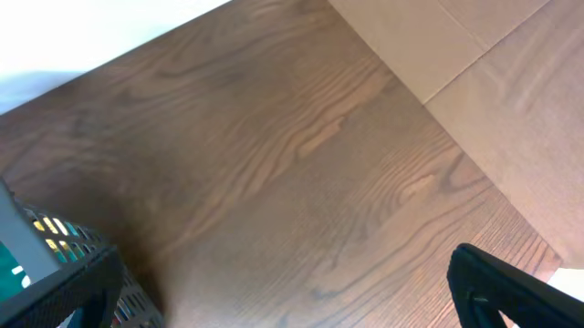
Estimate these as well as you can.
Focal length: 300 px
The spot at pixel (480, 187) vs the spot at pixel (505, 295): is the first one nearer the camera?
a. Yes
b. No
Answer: b.
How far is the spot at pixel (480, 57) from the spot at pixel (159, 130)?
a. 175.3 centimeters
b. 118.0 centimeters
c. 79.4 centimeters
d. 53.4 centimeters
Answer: d.
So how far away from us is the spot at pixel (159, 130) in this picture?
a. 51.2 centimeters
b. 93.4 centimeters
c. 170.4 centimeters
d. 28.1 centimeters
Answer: a.
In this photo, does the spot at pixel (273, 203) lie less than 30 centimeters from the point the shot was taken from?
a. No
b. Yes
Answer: a.
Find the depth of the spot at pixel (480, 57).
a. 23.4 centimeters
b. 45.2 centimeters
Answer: b.
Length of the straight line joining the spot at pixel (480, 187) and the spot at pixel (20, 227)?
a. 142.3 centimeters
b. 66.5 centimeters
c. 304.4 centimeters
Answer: b.
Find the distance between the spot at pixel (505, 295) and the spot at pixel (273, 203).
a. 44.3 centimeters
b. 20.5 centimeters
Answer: a.
